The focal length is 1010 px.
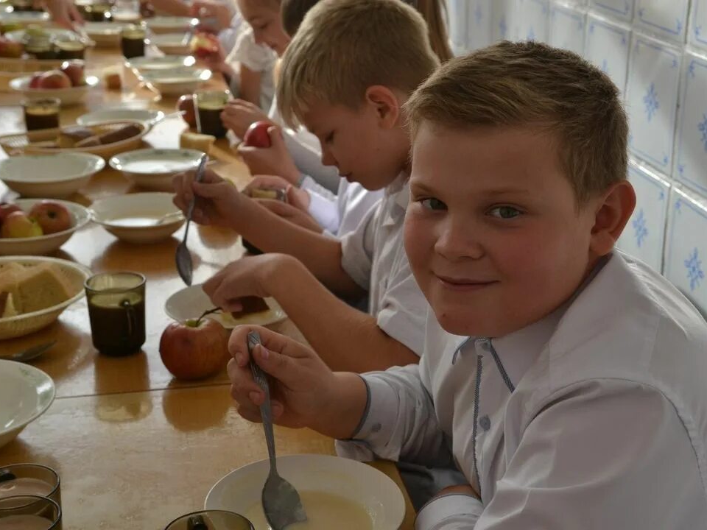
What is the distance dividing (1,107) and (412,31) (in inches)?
68.3

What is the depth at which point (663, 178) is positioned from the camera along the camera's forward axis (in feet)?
5.64

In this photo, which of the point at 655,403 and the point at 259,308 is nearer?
the point at 655,403

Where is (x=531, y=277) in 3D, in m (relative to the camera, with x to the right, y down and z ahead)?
(0.17, 0.01, 0.95)

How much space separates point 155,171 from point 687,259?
3.88ft

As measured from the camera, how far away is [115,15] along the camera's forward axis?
4.46m

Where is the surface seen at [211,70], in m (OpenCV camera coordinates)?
(-0.51, -0.70, 3.60)

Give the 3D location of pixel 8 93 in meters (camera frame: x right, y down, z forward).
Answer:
(-1.09, -0.54, 3.16)

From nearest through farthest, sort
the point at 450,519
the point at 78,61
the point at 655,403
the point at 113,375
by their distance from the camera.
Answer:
the point at 655,403, the point at 450,519, the point at 113,375, the point at 78,61

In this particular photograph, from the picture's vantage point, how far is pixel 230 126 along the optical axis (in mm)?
2590

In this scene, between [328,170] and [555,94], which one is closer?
[555,94]

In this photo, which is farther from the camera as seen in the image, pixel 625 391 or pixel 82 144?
pixel 82 144

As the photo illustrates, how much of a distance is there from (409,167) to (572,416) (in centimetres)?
78

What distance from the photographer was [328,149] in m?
1.67

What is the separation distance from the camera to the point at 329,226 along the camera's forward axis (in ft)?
7.58

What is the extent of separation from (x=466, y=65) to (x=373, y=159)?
2.05 feet

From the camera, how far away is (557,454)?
90 centimetres

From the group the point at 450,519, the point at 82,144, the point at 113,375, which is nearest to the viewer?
the point at 450,519

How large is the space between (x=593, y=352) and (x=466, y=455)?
310 millimetres

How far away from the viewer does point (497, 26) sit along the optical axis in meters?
2.67

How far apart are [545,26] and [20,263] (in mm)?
1277

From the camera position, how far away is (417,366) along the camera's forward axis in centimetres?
140

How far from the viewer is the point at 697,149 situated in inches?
62.5
